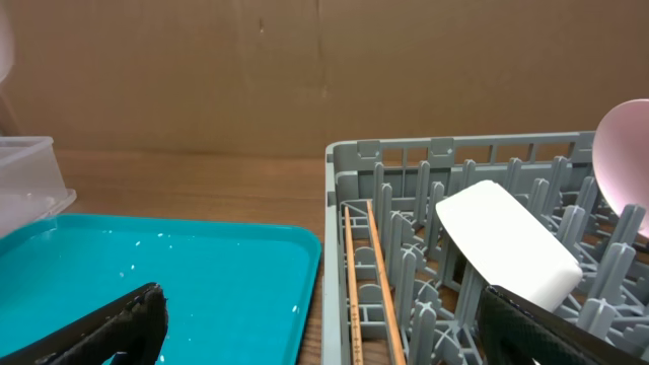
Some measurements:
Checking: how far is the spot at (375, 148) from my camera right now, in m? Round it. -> Roughly 0.42 meters from the viewpoint.
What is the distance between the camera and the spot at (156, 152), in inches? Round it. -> Its depth is about 28 inches.
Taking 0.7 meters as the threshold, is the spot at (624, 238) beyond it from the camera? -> No.
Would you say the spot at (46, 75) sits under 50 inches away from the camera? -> Yes.
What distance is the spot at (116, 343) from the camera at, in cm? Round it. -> Roughly 7 centimeters from the viewpoint.
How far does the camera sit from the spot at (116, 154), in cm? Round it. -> Maybe 72 centimeters.
